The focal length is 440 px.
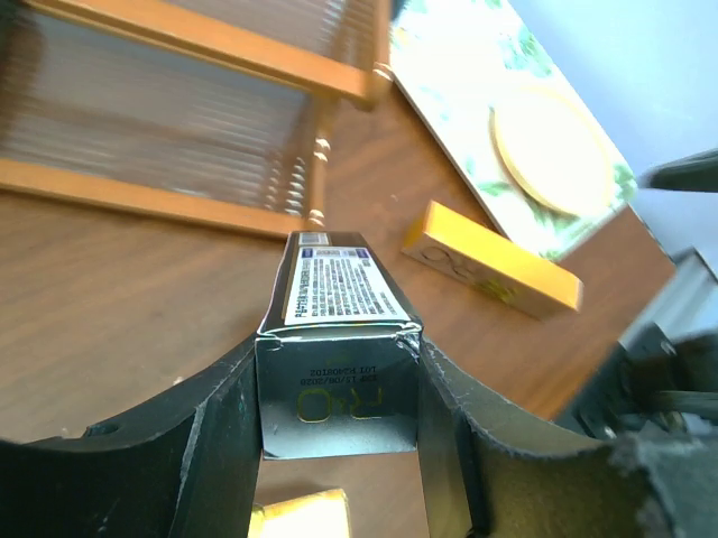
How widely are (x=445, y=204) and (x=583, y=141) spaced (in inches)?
10.43

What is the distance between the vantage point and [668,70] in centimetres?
58.6

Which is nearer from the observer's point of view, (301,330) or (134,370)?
(301,330)

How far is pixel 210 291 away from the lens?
355 millimetres

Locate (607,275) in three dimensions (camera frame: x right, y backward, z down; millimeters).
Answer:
(315, -567, 3)

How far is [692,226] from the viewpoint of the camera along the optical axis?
25.48 inches

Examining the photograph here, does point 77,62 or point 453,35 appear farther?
point 453,35

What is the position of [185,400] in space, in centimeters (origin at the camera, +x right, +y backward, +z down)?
(-3.5, -8.4, 2.5)

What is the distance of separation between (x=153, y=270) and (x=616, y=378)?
49.0cm

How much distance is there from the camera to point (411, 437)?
0.067 meters

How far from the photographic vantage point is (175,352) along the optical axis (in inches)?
12.95

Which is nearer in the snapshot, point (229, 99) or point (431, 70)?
point (229, 99)

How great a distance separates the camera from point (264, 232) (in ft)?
1.214

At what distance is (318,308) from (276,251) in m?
0.268

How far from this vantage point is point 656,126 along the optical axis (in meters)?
0.621

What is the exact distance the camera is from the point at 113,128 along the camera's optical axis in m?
0.368

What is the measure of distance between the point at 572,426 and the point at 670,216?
41.0cm

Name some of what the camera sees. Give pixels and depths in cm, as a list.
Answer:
- orange wooden shelf [192, 196]: 35.3 cm
- dark silver toothpaste carton [338, 294]: 14.7 cm
